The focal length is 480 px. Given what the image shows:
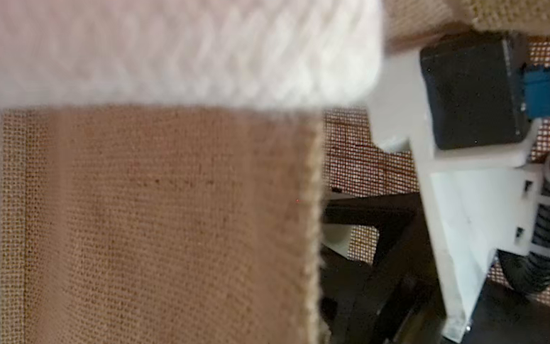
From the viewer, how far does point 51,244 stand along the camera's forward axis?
0.21 m

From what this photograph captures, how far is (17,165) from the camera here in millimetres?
227

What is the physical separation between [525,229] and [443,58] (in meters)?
0.06

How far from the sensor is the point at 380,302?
168 mm

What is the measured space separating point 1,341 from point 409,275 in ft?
0.66

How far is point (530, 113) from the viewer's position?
5.24 inches

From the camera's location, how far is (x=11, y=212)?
22.9 centimetres

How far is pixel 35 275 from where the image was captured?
22.3 centimetres

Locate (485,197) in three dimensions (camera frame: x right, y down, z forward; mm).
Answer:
(67, 8, 151)

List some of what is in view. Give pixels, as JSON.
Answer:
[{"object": "white rope handle", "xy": [37, 57]}]

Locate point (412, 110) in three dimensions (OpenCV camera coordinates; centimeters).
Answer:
(4.2, -1.8, 14.6)

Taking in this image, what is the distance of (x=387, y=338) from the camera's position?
0.17 m

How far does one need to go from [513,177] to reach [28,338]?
223mm

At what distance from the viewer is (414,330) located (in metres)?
0.16
